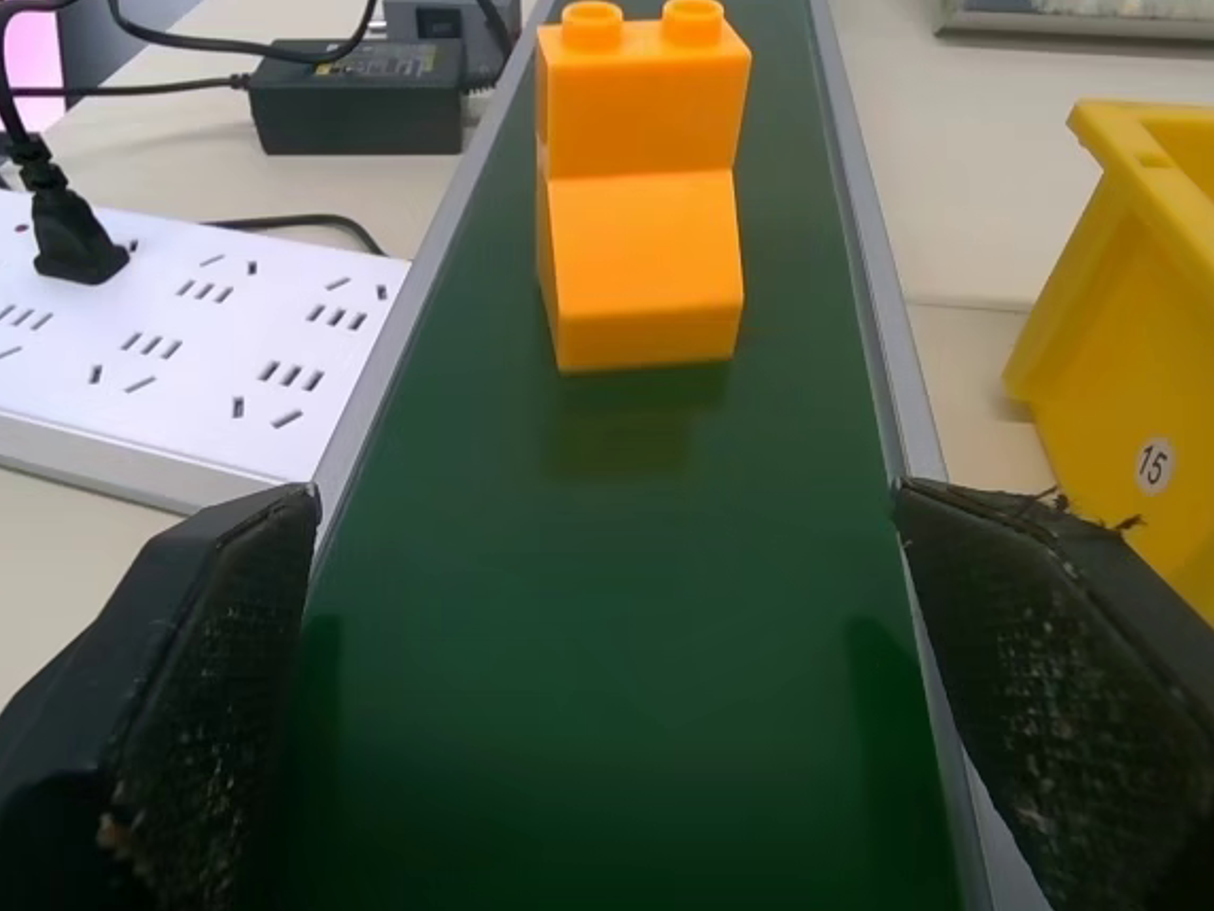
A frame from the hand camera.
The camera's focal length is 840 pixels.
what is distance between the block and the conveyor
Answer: 2.8 inches
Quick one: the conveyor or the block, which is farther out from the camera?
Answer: the block
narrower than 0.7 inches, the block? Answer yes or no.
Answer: no
